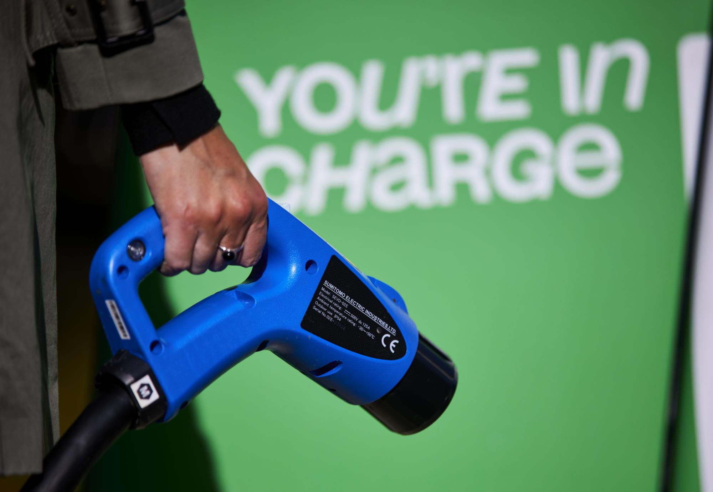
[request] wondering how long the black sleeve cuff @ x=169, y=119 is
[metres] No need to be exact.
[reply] 0.06 metres.
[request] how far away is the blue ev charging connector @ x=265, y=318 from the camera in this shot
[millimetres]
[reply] 758 millimetres.
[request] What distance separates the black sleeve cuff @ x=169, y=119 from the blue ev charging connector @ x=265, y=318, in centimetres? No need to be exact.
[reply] 17 centimetres.
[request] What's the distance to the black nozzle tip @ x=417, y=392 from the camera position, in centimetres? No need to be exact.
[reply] 86 centimetres.
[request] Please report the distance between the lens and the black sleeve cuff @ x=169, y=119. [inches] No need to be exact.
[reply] 27 inches.
